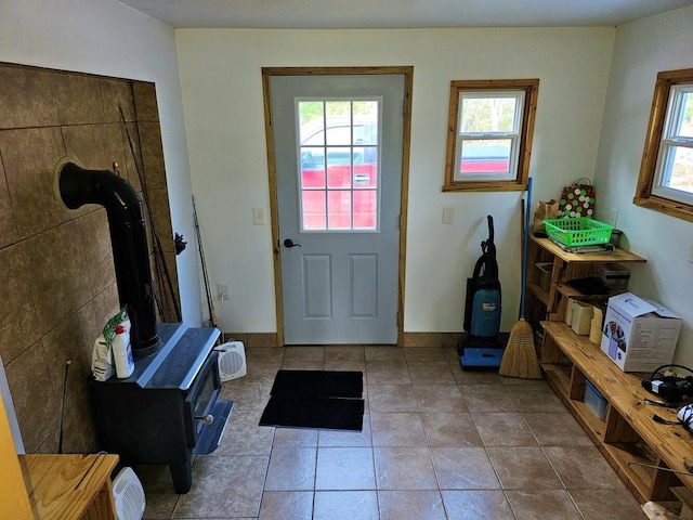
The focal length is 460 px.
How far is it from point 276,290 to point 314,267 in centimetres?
35

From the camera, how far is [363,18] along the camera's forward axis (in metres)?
2.73

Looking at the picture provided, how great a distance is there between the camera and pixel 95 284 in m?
2.25

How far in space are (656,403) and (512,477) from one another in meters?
0.78

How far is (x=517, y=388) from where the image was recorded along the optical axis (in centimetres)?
317

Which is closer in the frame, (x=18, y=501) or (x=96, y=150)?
(x=18, y=501)

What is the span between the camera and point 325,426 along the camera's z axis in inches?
110

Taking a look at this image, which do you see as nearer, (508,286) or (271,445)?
(271,445)

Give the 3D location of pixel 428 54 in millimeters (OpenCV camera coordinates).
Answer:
(549, -1377, 3111)

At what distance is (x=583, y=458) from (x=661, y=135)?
6.17 ft

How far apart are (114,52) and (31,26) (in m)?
0.64

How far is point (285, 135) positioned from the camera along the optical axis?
3.26m

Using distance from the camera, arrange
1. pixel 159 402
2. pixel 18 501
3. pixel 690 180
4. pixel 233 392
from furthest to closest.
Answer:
pixel 233 392, pixel 690 180, pixel 159 402, pixel 18 501

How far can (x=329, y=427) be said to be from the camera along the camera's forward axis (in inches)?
109

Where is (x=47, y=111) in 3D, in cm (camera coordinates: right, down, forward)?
(-123, -61, 190)

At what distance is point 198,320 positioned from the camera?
11.6ft

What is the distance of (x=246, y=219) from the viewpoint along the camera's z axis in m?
3.45

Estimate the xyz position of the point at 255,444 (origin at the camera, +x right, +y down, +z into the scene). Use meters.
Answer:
(-0.52, 1.05, 2.63)

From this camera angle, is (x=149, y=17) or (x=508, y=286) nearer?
(x=149, y=17)

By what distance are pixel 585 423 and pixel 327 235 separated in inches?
81.0

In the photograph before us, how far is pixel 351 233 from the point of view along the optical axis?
3.47 meters

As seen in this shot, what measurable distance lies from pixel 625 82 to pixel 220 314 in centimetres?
327

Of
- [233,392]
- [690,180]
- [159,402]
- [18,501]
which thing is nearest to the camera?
[18,501]
